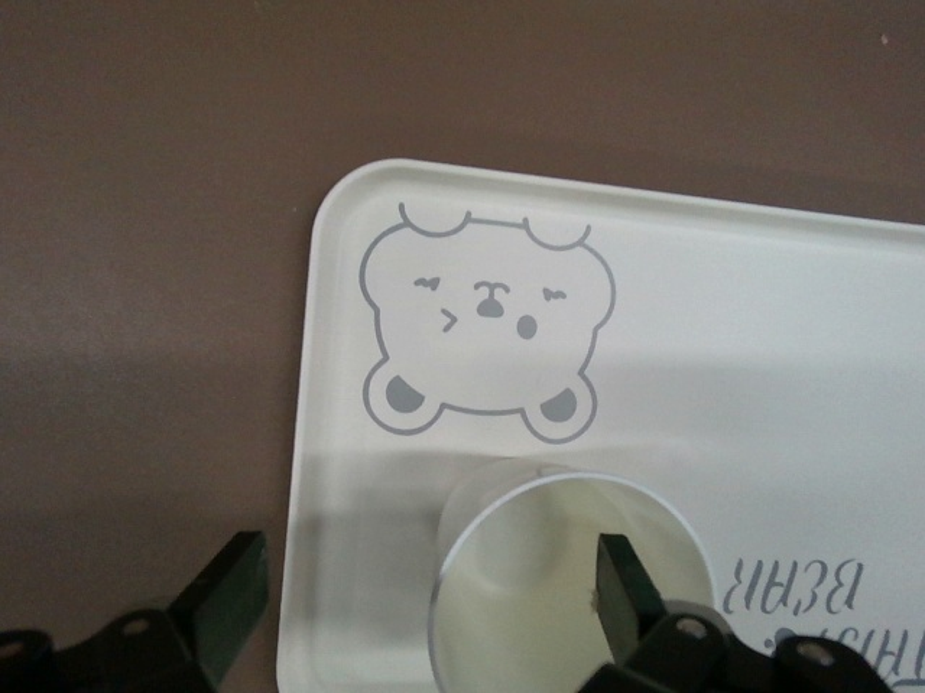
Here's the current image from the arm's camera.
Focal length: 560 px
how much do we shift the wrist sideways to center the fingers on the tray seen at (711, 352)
From here, 11.4 cm to the right.
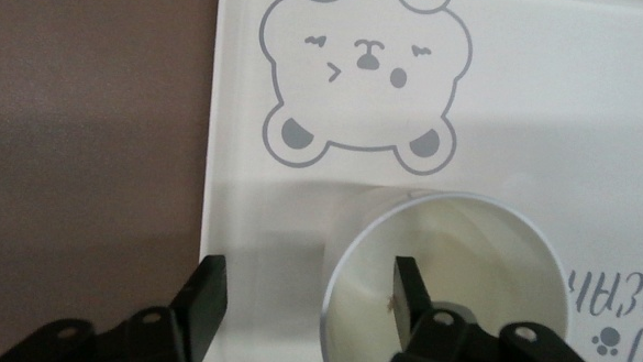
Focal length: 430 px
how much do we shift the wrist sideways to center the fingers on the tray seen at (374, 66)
From here, 2.9 cm to the right.
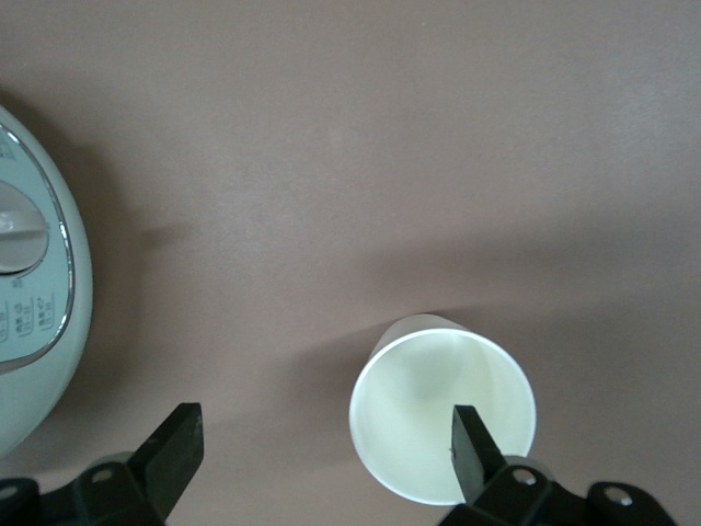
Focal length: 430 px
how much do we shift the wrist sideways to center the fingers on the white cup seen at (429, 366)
From here, 5.6 cm to the right.
